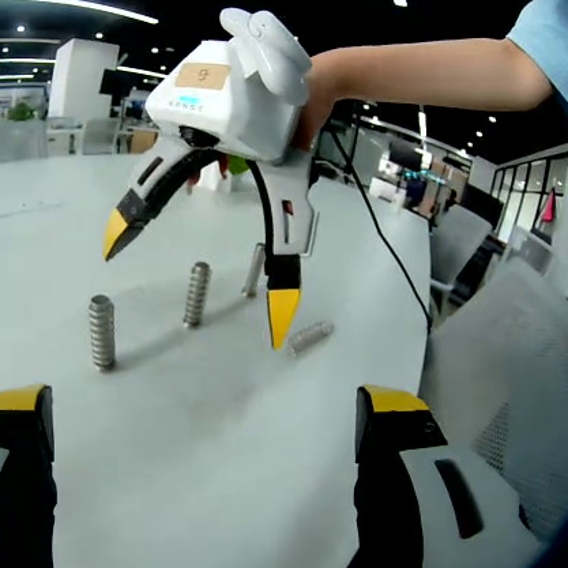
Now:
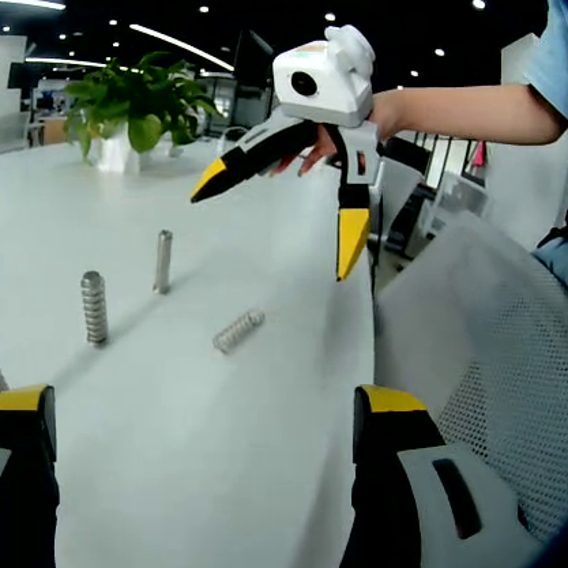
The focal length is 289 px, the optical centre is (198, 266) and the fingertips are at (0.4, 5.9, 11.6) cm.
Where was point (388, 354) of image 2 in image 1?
[434, 385]
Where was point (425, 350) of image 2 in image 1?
[464, 382]
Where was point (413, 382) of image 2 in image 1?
[450, 408]
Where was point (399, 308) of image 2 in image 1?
[448, 345]
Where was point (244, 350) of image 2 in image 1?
[310, 357]
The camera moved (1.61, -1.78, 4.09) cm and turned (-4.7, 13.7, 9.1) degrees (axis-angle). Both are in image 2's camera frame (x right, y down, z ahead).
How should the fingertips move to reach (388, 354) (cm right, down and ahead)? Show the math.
In image 1: (434, 385)
Lens distortion: too large to triangulate
Depth by eye ≈ 22.0 cm
Right of the camera ≈ 17.9 cm
Down from the camera ≈ 8.3 cm
From the fingertips = (right, down, depth) - fingertips = (17.9, 8.3, 22.0) - (0.4, 5.9, 11.6) = (17.5, 2.4, 10.4) cm
If I closed now, would that point be between the fingertips? no
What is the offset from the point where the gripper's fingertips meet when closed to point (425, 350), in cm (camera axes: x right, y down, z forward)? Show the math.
In image 1: (464, 382)
Lens distortion: too large to triangulate
Depth by eye ≈ 18.5 cm
Right of the camera ≈ 19.7 cm
Down from the camera ≈ 7.3 cm
From the fingertips = (right, down, depth) - fingertips = (19.7, 7.3, 18.5) - (0.4, 5.9, 11.6) = (19.3, 1.4, 6.9) cm
If I closed now, would that point be between the fingertips? no
